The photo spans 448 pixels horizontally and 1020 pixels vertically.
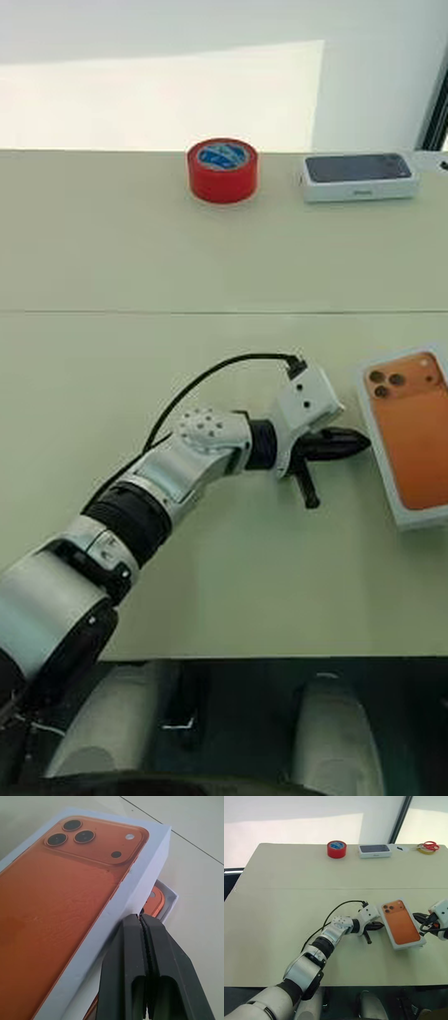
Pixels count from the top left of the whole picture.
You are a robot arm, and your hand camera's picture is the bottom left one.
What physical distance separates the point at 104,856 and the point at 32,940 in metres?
0.062

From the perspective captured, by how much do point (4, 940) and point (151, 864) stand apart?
0.086 meters

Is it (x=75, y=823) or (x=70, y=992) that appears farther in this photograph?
(x=75, y=823)

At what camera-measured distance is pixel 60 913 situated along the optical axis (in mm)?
93

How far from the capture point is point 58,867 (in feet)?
0.370

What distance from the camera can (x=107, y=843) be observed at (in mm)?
120

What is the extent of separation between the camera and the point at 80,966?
0.076 meters

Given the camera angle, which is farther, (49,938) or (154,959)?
(49,938)

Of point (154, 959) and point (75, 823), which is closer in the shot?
point (154, 959)

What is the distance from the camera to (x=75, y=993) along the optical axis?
0.232 feet

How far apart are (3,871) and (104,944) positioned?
8.2cm

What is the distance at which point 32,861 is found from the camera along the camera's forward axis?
119mm

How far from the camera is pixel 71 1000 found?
7.0 cm

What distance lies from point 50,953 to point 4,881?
0.059 metres

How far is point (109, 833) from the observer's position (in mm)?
125

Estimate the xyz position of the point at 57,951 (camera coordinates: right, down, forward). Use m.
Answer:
(-0.024, 0.019, 0.082)

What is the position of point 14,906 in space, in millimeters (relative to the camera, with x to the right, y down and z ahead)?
(-51, -1, 99)
